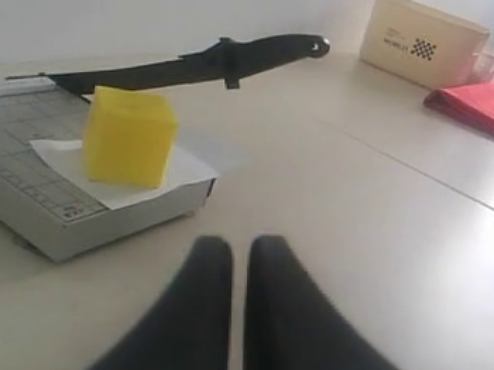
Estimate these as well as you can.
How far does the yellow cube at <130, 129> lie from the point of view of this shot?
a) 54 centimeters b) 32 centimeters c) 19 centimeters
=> a)
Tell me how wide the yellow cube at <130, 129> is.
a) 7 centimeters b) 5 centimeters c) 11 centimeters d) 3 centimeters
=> a)
